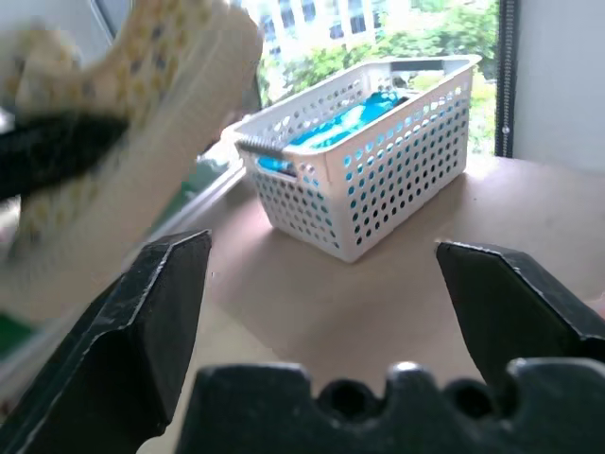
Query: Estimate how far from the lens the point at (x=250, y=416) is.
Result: approx. 44 mm
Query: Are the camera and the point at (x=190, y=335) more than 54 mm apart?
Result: yes
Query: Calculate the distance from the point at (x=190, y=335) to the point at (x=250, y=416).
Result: approx. 43 mm
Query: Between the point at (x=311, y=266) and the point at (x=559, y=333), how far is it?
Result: approx. 354 mm
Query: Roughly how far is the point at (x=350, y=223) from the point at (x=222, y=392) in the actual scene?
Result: approx. 325 mm
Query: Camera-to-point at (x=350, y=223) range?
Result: approx. 365 mm
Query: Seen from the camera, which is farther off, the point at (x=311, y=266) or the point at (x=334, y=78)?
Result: the point at (x=334, y=78)
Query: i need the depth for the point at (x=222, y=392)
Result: approx. 47 mm
